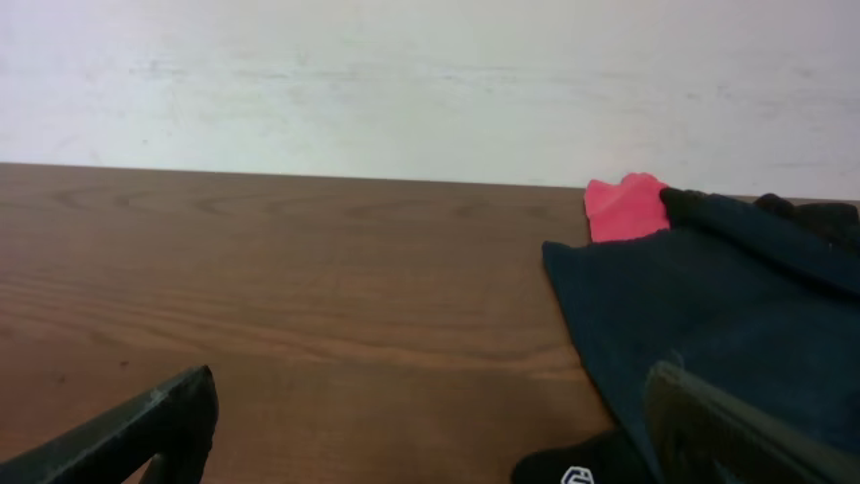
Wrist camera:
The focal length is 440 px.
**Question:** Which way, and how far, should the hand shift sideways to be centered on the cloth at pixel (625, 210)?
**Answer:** Right: 211 millimetres.

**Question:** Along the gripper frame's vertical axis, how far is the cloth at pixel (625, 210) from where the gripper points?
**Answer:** Down: 93 millimetres.

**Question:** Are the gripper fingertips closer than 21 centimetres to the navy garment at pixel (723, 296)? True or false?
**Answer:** False.

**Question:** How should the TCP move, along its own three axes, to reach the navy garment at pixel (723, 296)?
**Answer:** Right: 229 millimetres, down: 108 millimetres, forward: 217 millimetres.

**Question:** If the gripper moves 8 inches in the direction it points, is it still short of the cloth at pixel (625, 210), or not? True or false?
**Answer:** True.

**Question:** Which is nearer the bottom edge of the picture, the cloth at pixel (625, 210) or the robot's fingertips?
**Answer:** The robot's fingertips.

